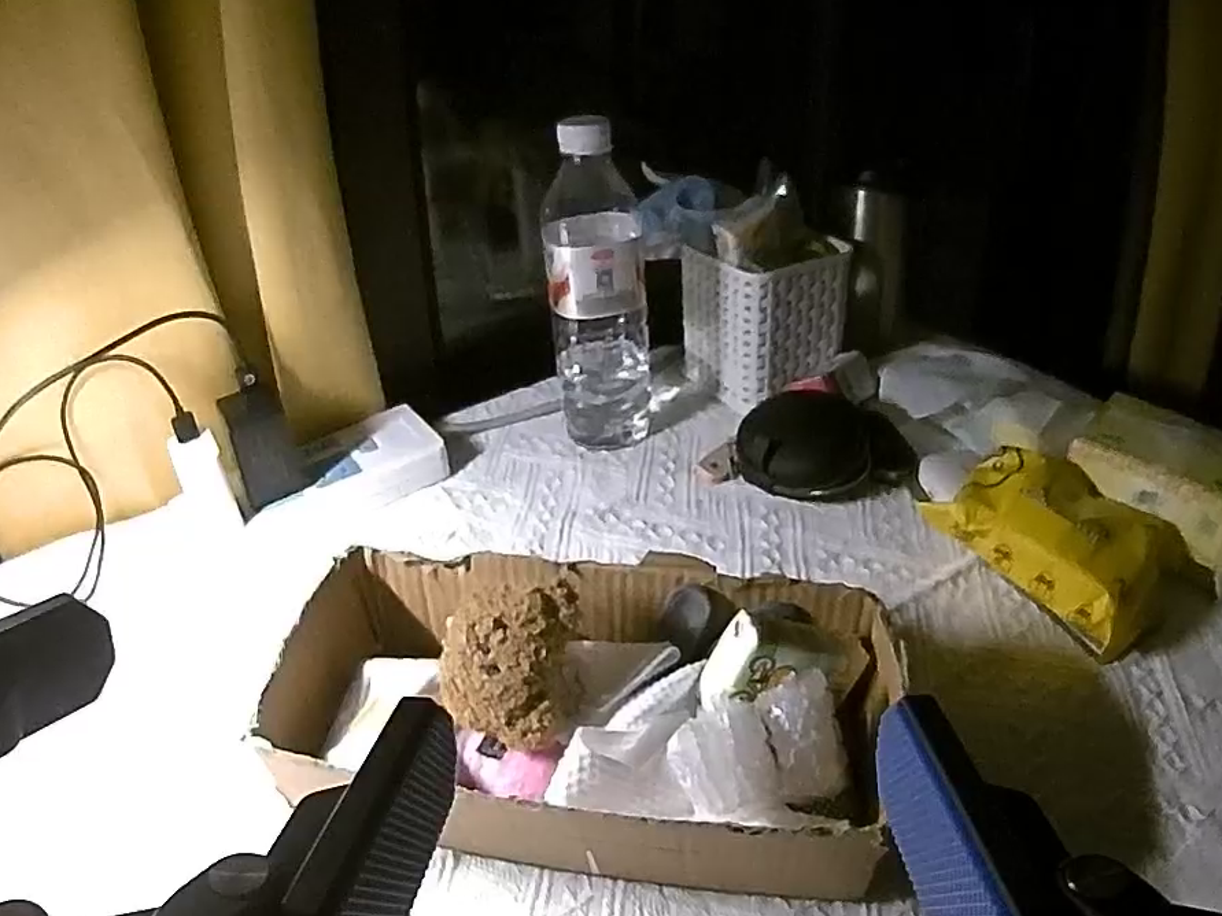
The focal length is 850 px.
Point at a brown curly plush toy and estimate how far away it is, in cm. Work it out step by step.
Location: (506, 682)
Endpoints: (507, 745), (509, 585)
Apparent span = √((509 - 507)² + (745 - 585)²) = 160 px
True span ≈ 6.7 cm
Depth = focal length × true span / apparent span = 850 × 6.7 / 160 = 35.6 cm
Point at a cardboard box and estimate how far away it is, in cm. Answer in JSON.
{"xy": [384, 602], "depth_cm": 41.2}
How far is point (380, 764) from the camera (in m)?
0.10
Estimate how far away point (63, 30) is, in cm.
29.4
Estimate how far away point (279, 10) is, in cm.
35.7
